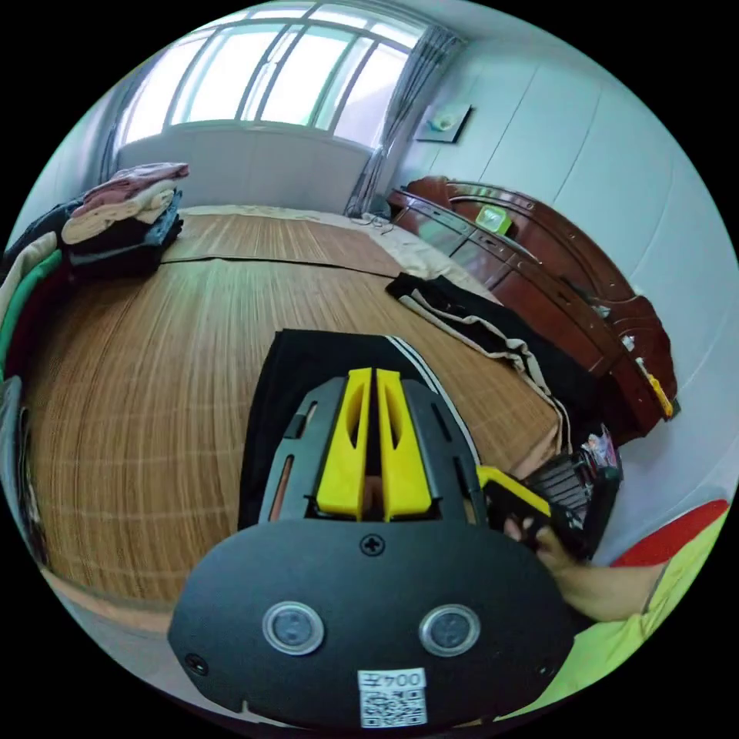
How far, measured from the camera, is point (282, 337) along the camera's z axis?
30.5 cm

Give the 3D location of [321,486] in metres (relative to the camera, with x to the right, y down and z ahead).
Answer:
(-0.017, 0.036, 0.065)

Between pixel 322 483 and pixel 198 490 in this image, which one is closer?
pixel 322 483

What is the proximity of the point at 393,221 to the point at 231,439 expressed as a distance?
1655 millimetres

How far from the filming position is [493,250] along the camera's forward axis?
32.60 inches

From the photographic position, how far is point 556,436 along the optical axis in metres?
0.474

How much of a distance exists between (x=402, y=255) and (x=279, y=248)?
58.1cm

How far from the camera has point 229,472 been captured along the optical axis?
18.2 cm

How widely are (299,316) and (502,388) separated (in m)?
0.478

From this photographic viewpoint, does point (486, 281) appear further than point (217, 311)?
Yes

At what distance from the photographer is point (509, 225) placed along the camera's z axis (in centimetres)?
81.4

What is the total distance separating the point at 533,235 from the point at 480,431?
1.033 metres

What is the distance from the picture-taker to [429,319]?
0.559 meters

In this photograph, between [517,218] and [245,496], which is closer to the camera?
[245,496]

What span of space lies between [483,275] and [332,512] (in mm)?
1083

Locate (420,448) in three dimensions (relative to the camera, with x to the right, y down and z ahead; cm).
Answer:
(1.8, 2.7, 7.8)

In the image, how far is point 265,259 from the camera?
491mm

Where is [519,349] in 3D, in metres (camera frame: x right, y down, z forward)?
(0.425, -0.078, 0.544)

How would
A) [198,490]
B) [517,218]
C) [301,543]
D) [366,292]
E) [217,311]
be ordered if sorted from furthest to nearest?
[517,218]
[366,292]
[217,311]
[198,490]
[301,543]

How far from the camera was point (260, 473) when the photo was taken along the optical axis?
0.179 metres

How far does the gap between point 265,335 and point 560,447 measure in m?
0.783

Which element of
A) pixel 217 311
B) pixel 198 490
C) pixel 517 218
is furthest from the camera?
pixel 517 218

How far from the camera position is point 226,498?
164 mm
